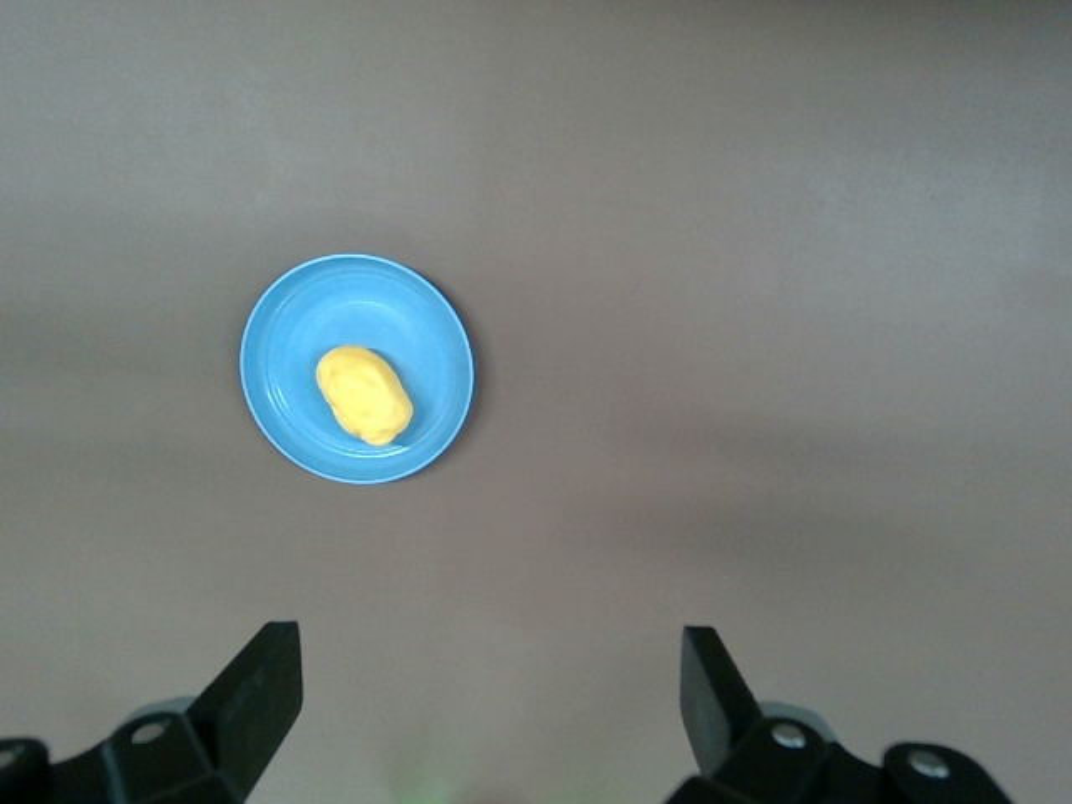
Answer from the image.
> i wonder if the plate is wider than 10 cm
Yes.
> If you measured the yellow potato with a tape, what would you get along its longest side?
8.8 cm.
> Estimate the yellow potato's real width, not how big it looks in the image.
5.9 cm.
